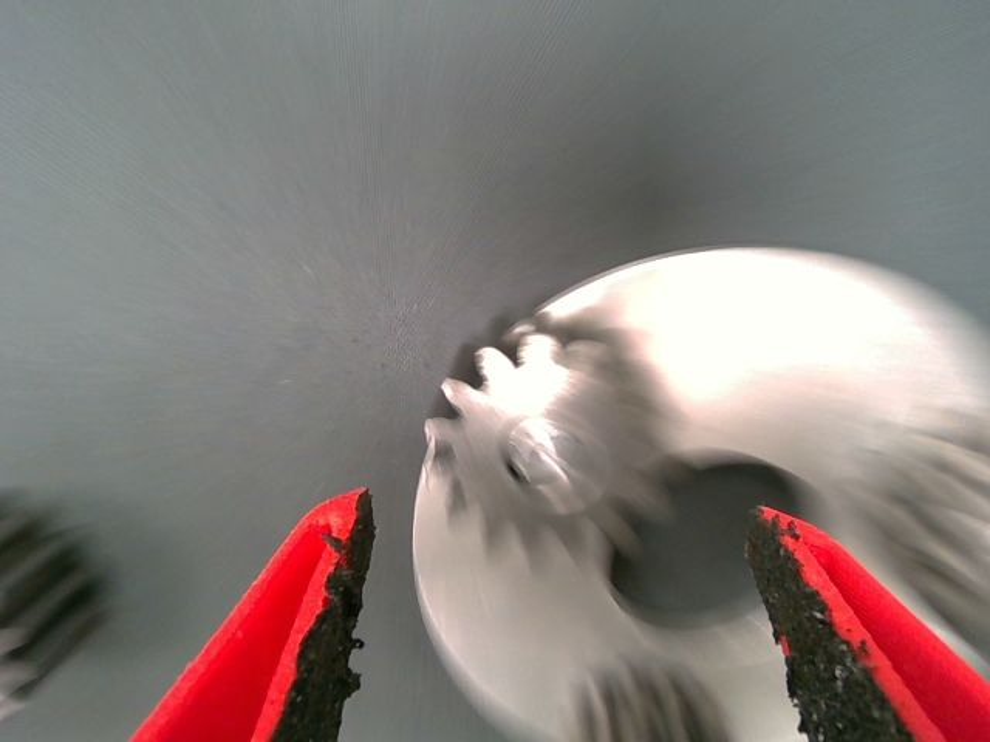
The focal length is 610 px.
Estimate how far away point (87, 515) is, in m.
0.159
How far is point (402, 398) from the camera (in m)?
0.146
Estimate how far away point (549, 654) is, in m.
0.158
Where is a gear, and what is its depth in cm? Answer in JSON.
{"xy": [551, 447], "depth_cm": 14.0}
